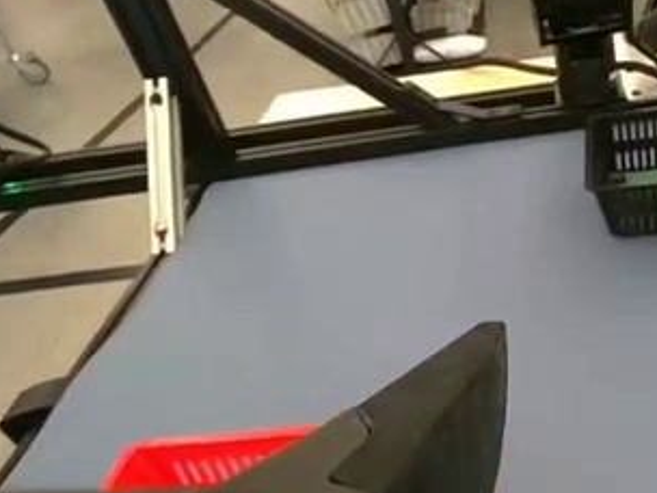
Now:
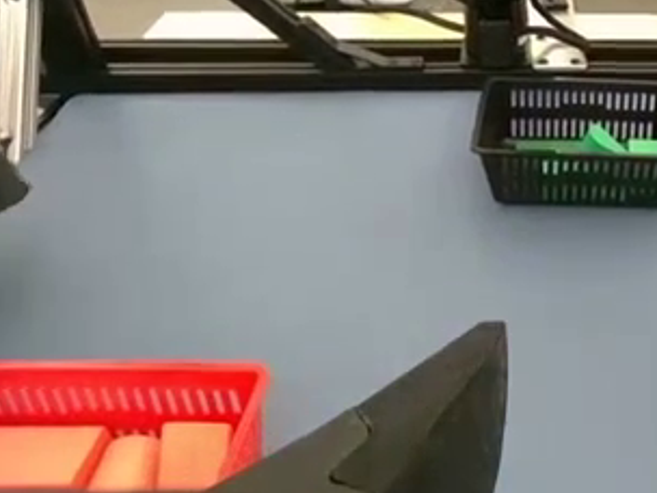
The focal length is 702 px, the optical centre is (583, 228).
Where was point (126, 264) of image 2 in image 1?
[280, 335]
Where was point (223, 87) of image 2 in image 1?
[340, 158]
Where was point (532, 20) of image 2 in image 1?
[619, 55]
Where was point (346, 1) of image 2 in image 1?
[423, 59]
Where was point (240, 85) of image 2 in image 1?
[355, 154]
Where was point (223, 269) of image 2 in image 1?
[367, 330]
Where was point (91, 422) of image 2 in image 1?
hidden
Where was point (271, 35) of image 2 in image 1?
[377, 103]
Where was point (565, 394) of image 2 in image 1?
out of view
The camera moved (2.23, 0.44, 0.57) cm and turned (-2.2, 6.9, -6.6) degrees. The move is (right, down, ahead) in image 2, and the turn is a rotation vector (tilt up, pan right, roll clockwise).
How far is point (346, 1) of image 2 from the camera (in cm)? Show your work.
Same point in image 1: (423, 59)
Lens distortion: small
Without the rotation = (423, 59) rotated by (2.2, -6.9, 6.6) degrees = (352, 1)
Parallax in x = 352 − 346 = 6 px, too small to triangulate
Depth by eye ≈ 249.5 cm
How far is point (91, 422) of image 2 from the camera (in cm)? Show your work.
Same point in image 1: hidden, so can't triangulate
Depth by eye ≈ 30.4 cm
